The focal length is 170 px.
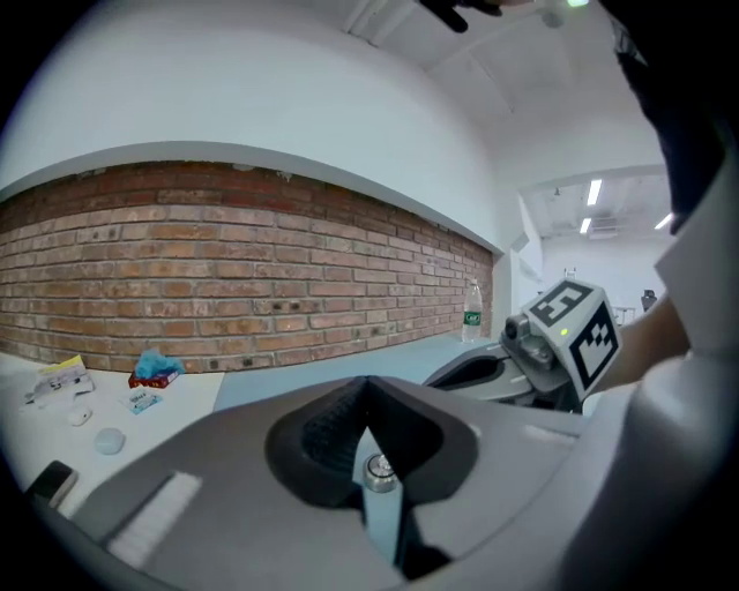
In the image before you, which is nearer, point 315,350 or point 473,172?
point 315,350

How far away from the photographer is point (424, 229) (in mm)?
912

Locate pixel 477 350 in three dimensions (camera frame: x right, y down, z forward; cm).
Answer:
(13.4, 6.6, 18.4)

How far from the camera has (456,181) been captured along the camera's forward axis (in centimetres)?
89.5

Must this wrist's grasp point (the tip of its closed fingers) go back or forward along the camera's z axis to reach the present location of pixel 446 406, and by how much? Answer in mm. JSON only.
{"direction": "back", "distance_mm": 46}

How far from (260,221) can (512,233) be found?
6.240ft

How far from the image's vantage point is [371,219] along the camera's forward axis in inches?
28.38

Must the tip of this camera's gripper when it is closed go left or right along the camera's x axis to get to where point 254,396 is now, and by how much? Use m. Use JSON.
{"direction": "left", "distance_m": 0.290}

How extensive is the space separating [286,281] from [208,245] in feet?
0.896

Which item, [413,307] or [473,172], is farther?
[473,172]

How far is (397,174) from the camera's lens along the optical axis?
2.057 feet

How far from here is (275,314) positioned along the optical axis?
52.7 cm

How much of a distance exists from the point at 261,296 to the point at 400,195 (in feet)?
2.099

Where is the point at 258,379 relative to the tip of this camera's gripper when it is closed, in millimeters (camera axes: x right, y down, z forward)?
(-329, 196, 332)

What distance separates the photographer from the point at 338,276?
0.647 m

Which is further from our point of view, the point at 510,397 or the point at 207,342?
the point at 207,342

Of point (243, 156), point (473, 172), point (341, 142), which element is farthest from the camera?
point (473, 172)

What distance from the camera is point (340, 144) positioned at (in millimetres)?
487

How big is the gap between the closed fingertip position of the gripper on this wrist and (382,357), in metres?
0.594

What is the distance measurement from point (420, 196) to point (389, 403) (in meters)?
0.828

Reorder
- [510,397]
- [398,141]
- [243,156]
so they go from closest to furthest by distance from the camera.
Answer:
[510,397]
[243,156]
[398,141]

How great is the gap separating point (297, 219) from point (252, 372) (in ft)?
1.739

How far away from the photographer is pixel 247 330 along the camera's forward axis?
479 millimetres

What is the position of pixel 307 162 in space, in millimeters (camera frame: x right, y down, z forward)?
(-180, -413, 448)

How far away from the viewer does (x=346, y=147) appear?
50.2 cm

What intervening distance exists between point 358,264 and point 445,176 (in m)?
0.745

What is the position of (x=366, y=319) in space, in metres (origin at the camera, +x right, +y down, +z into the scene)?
(0.002, 0.098, 0.718)
